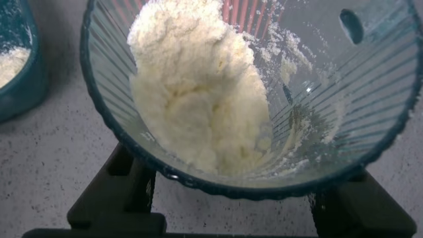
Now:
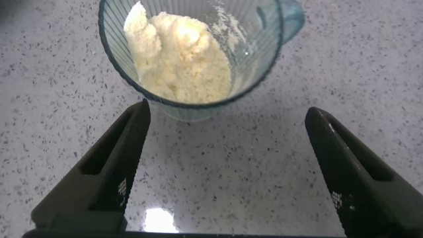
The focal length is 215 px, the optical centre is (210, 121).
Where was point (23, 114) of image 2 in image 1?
[62, 162]
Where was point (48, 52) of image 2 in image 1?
[84, 116]
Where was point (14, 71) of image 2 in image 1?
[58, 131]
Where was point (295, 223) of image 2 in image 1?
out of view
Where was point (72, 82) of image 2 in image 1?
[99, 138]
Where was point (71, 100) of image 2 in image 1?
[98, 151]
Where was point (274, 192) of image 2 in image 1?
[250, 218]
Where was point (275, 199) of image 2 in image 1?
[251, 224]
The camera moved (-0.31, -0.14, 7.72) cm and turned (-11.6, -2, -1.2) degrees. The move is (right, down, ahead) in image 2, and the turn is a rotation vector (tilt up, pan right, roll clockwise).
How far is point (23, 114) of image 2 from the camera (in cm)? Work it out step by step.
Match in image 1: (62, 162)
Lens distortion: small
Without the rotation = (62, 162) rotated by (11.6, 2, 1.2) degrees = (75, 115)
Parallax in x = 75 - 23 = 52 px
Pixels from centre = 75 - 210 = -135 px
Depth = (focal length · move right - pixels from centre · move ahead) / parallax = (215 · (-0.31) - (-135) · 7.72) / 52 = (-66.65 - (-1042.2)) / 52 = 975.55 / 52 = 18.8 cm
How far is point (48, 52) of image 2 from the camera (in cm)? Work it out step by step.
Match in image 1: (84, 116)
Lens distortion: small
Without the rotation = (84, 116) rotated by (11.6, 2, 1.2) degrees = (91, 70)
Parallax in x = 91 - 48 = 43 px
Pixels from centre = 91 - 210 = -119 px
Depth = (focal length · move right - pixels from centre · move ahead) / parallax = (215 · (-0.31) - (-119) · 7.72) / 43 = (-66.65 - (-918.68)) / 43 = 852.03 / 43 = 19.8 cm
